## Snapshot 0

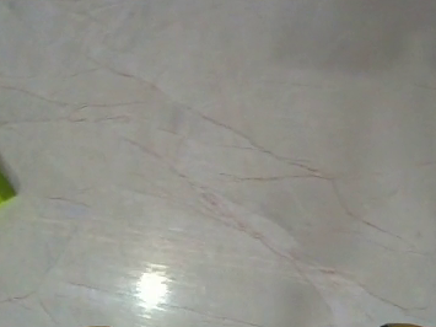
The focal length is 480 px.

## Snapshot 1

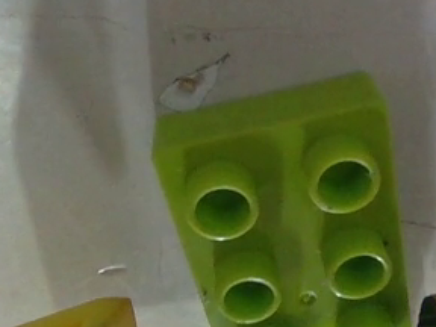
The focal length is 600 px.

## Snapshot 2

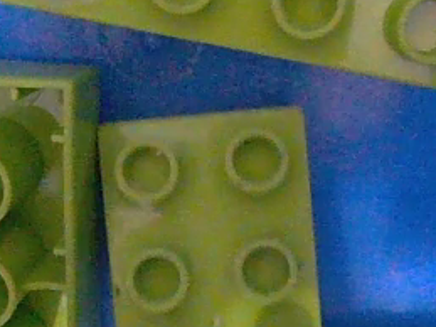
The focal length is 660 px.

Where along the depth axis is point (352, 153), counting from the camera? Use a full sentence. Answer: Looking through the camera, point (352, 153) is about 0.111 metres away.
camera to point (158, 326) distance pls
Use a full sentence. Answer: Relative to the camera, point (158, 326) sits at a depth of 0.106 metres.
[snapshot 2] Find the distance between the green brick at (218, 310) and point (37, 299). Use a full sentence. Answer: Measured point to point, the green brick at (218, 310) and point (37, 299) are 0.032 metres apart.
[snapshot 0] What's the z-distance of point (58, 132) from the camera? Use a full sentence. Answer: The estimated depth of point (58, 132) from the camera is 0.199 metres.
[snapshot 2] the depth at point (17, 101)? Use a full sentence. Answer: Point (17, 101) is at a depth of 0.100 metres.
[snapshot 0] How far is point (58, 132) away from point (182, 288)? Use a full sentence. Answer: Taking depth into account, point (58, 132) and point (182, 288) are 0.083 metres apart.
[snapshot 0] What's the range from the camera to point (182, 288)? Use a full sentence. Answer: The depth of point (182, 288) is 0.206 metres.
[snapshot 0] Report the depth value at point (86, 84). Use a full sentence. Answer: Point (86, 84) is at a depth of 0.193 metres.
